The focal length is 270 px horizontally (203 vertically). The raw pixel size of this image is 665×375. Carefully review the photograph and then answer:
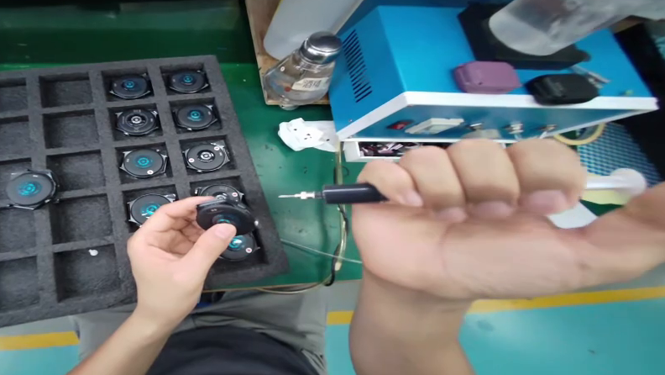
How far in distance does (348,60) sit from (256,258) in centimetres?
31.7

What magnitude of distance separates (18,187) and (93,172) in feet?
0.246

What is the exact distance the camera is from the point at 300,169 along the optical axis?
373 millimetres

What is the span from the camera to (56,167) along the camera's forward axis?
20.6 centimetres

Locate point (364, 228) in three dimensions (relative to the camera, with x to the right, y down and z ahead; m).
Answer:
(0.017, 0.034, 0.205)

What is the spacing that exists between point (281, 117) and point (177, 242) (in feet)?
0.874

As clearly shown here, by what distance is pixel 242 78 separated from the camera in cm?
37.7

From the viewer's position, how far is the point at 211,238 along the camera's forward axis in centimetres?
19.3

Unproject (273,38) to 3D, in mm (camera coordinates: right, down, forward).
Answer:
(-66, -254, 343)

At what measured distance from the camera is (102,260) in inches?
8.48

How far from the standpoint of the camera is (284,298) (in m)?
0.511

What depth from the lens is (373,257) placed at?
204 millimetres

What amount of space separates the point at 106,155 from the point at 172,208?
13.0 cm

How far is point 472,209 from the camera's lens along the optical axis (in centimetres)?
17.4

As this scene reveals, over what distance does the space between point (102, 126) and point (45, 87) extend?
11.0 centimetres

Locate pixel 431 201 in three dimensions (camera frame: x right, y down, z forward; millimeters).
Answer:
(43, 9, 170)

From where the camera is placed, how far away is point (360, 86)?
33.6cm

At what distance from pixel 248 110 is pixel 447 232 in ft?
0.950
